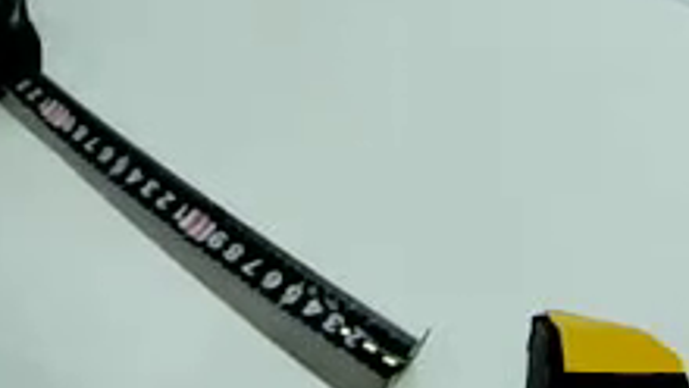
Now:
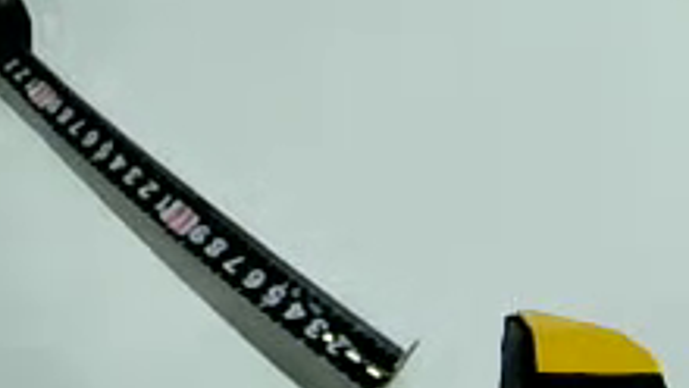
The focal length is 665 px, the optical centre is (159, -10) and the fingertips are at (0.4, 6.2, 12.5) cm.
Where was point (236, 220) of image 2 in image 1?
[253, 227]
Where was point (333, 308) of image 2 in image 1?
[349, 303]
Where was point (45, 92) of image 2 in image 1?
[58, 111]
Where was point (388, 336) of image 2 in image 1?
[402, 327]
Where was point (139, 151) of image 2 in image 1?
[156, 165]
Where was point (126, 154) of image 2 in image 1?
[143, 168]
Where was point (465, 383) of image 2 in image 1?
[474, 371]
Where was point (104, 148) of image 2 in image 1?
[121, 163]
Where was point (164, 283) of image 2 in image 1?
[181, 285]
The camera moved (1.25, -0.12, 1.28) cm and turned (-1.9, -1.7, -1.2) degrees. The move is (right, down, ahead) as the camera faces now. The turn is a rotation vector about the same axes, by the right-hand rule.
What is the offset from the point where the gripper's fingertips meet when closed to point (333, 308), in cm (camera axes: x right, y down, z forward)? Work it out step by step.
Same point in image 1: (349, 303)
Lens distortion: too large to triangulate
Depth ~ 20.3 cm
Right of the camera ~ 5.9 cm
Down from the camera ~ 10.8 cm
From the fingertips = (right, down, depth) - fingertips = (5.9, 10.8, 20.3) - (0.4, 6.2, 12.5) = (5.5, 4.6, 7.8) cm
Between the fingers? no
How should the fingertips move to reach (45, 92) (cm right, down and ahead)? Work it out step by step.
Same point in image 1: (58, 111)
Lens distortion: small
With the camera's turn undone = (58, 111) rotated by (1.9, 1.7, 1.2) degrees = (76, 86)
Parallax in x = 76 - 45 = 31 px
Pixels from centre = 76 - 159 = -83 px
Depth = (focal length * move right - pixels from centre * move ahead) / parallax = (665 * 1.25 - (-83) * 1.28) / 31 = (831.25 - (-106.24)) / 31 = 937.49 / 31 = 30.2 cm
Right of the camera = (x - centre x) * depth / focal length = (45 - 159) * 30.2 / 665 = -5.2 cm
Down from the camera = (y - centre y) * depth / focal length = (92 - (-10)) * 30.2 / 665 = 4.6 cm
From the fingertips = (right, down, depth) - fingertips = (-5.2, 4.6, 30.2) - (0.4, 6.2, 12.5) = (-5.6, -1.6, 17.7) cm
Between the fingers? no
